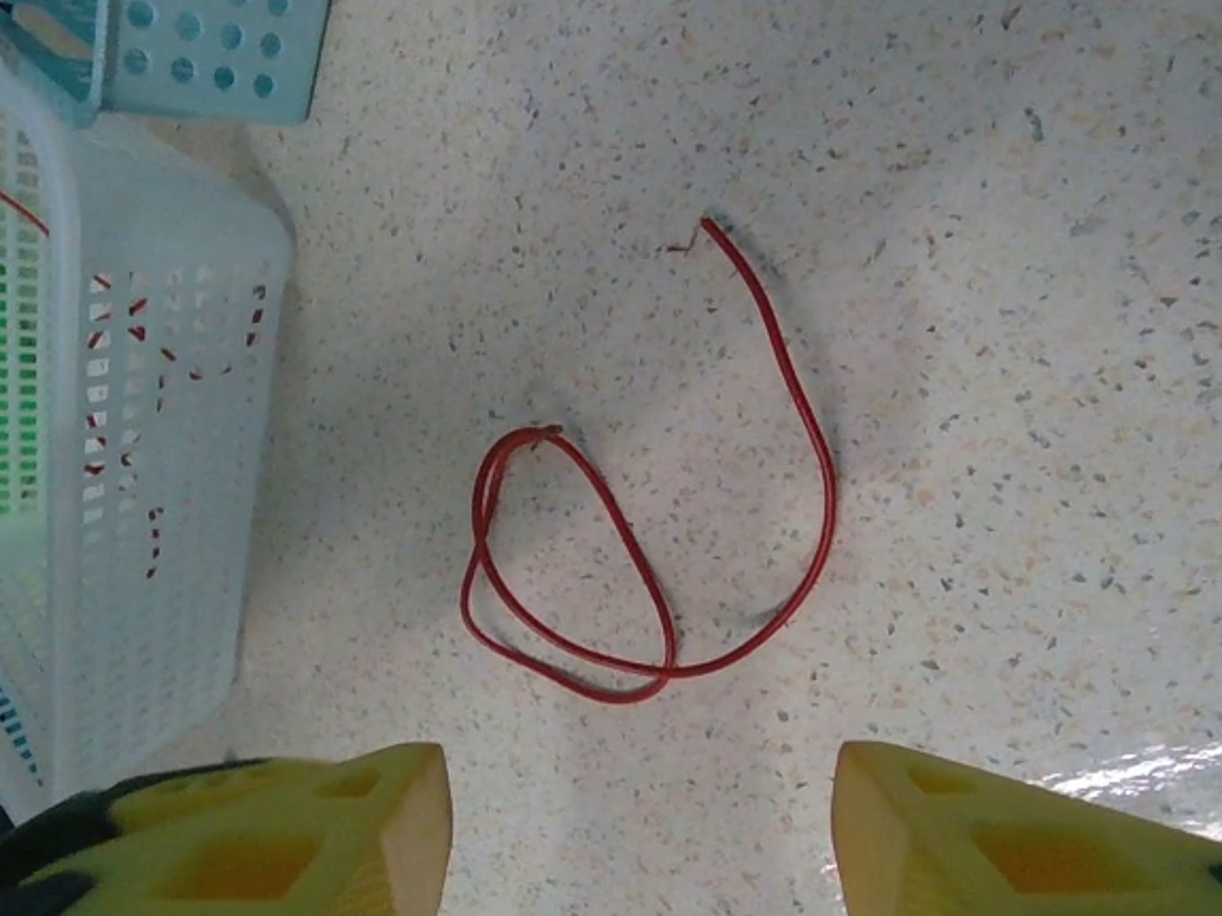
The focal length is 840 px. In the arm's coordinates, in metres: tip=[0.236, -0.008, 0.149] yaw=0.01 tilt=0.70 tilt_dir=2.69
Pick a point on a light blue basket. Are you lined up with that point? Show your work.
Light blue basket: pixel (168, 37)
Where the gripper would land, going straight down: (985, 537)
Offset right in the picture: about -0.251 m
Offset up in the picture: about 0.154 m
Picture right, in the arm's axes = (cos(yaw), sin(yaw)) = (cos(0.01), sin(0.01)) = (1.000, 0.010)
Picture up, in the arm's axes = (-sin(yaw), cos(yaw)) = (-0.010, 1.000)
Move = offset right * picture right + offset up * picture up = -0.251 * (1.000, 0.010) + 0.154 * (-0.010, 1.000) = (-0.253, 0.151) m
New position = tip + move = (0.236, -0.008) + (-0.253, 0.151) = (-0.017, 0.143) m
Distance to move = sqrt((-0.253)^2 + 0.151^2) = 0.295 m
Lined up (within 0.02 m)? 0.295 >= 0.02, so no
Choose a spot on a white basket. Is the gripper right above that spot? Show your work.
White basket: pixel (111, 341)
Where the gripper would land, going straight down: (985, 537)
Offset right in the picture: about -0.267 m
Offset up in the picture: about 0.052 m
Picture right, in the arm's axes = (cos(yaw), sin(yaw)) = (cos(0.01), sin(0.01)) = (1.000, 0.010)
Picture up, in the arm's axes = (-sin(yaw), cos(yaw)) = (-0.010, 1.000)
Move = offset right * picture right + offset up * picture up = -0.267 * (1.000, 0.010) + 0.052 * (-0.010, 1.000) = (-0.268, 0.049) m
New position = tip + move = (0.236, -0.008) + (-0.268, 0.049) = (-0.032, 0.041) m
Distance to move = sqrt((-0.268)^2 + 0.049^2) = 0.272 m
Lined up (within 0.02 m)? 0.272 >= 0.02, so no
